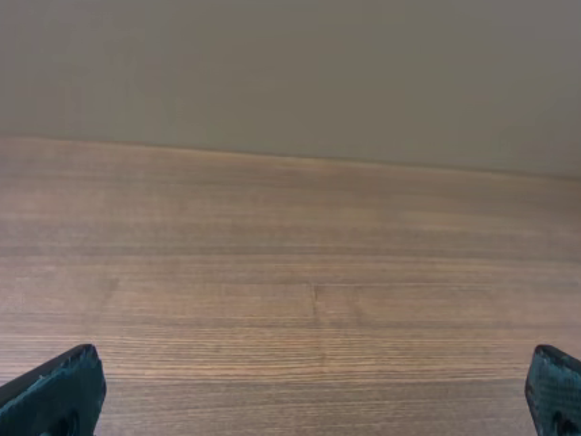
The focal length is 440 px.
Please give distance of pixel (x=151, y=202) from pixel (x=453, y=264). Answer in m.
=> I'd say 0.320m.
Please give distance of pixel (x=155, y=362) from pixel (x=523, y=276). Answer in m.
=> I'd say 0.353m.
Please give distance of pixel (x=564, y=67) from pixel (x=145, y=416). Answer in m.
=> I'd say 0.631m.
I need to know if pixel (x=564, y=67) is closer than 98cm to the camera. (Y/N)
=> Y
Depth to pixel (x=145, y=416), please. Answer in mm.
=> 269mm.
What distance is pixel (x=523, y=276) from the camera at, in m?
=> The camera is 0.430m from pixel (x=523, y=276).
